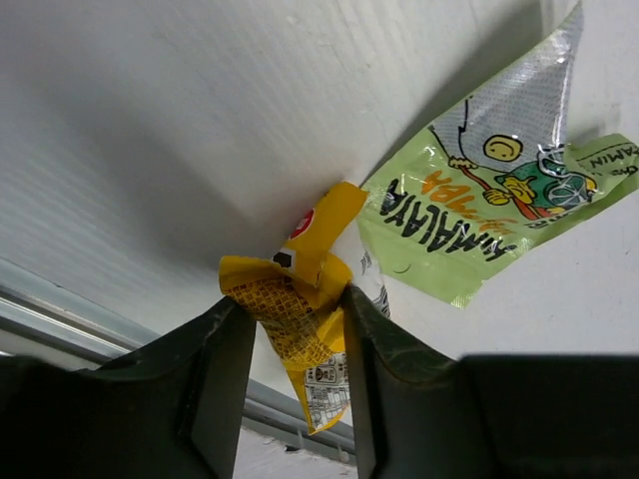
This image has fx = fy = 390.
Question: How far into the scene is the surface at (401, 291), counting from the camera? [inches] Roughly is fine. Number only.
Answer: 7

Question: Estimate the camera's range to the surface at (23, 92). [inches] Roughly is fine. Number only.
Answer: 3

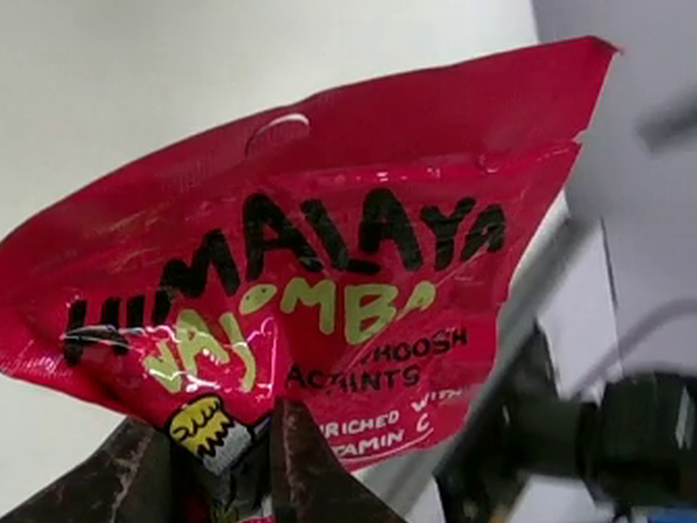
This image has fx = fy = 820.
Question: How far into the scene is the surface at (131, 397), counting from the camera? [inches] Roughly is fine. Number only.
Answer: 5

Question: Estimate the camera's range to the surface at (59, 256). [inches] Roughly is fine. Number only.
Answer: 4

